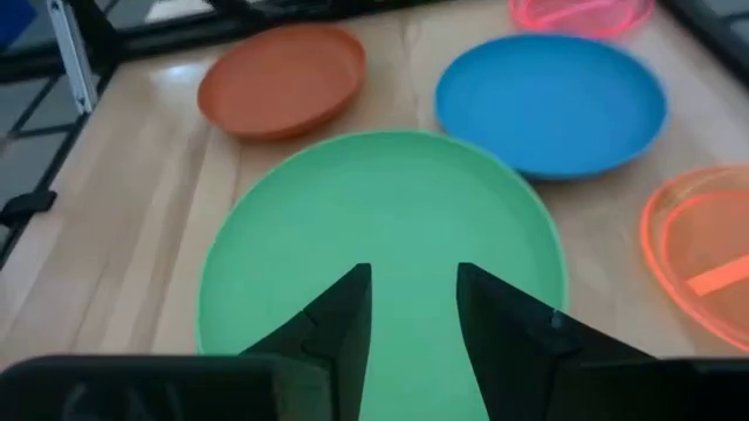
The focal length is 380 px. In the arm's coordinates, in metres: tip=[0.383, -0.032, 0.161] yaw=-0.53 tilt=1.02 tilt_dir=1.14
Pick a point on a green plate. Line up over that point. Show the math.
Green plate: at (375, 234)
Spot straight below the gripper: (435, 394)
Offset right in the image: about -0.038 m
Offset up in the image: about 0.119 m
Image right, in the arm's axes = (cos(yaw), sin(yaw)) = (cos(-0.53), sin(-0.53)) = (0.863, -0.506)
Image up, in the arm's axes = (-sin(yaw), cos(yaw)) = (0.506, 0.863)
Move = offset right * image right + offset up * image up = -0.038 * (0.863, -0.506) + 0.119 * (0.506, 0.863) = (0.027, 0.122) m
Target = tip + move = (0.383, -0.032) + (0.027, 0.122) = (0.410, 0.090) m
Length of the move = sqrt(0.027^2 + 0.122^2) = 0.125 m
Already lined up (within 0.02 m)? 0.125 >= 0.02, so no
